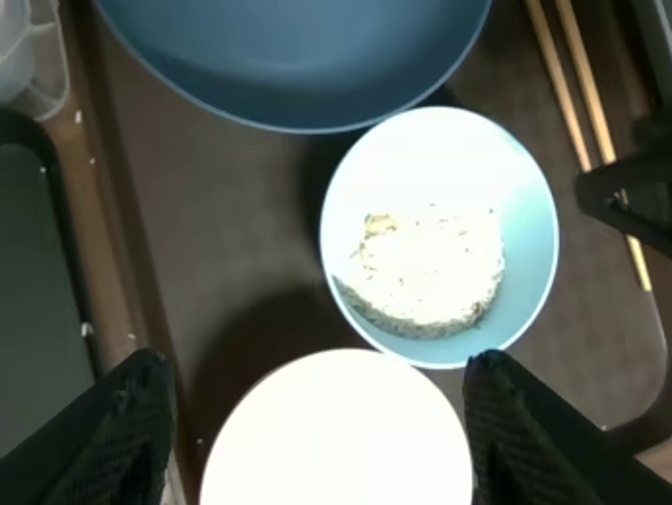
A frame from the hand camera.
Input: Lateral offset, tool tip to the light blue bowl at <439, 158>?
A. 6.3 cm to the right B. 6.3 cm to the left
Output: A
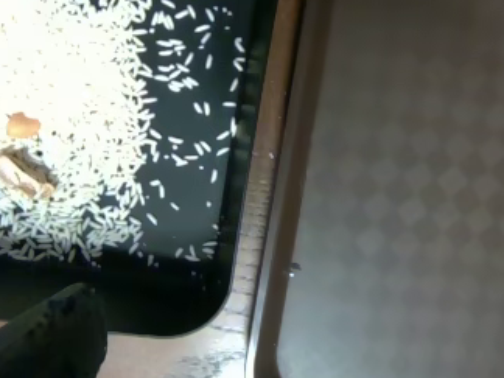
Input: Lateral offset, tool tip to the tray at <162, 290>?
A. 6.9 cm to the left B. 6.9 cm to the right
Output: A
